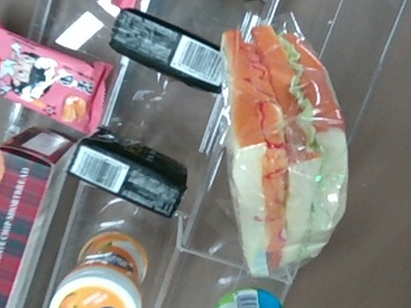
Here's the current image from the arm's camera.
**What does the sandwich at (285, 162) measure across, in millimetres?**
49

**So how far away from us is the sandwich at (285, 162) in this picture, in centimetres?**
21

